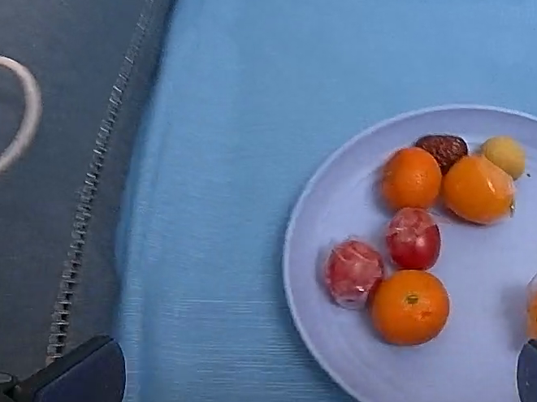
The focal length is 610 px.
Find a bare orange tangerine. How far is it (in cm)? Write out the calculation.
Pixel: (413, 176)
Edge pixels: (381, 179), (441, 179)
Size in pixels = 441 - 381 = 60 px
Real size ≈ 3.4 cm
Depth = focal length * real size / size in pixels = 610 * 3.4 / 60 = 34.6 cm
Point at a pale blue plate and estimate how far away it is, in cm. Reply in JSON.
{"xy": [453, 385], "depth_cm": 28.8}
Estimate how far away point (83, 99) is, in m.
0.343
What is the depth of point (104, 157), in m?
0.359
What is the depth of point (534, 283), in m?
0.313
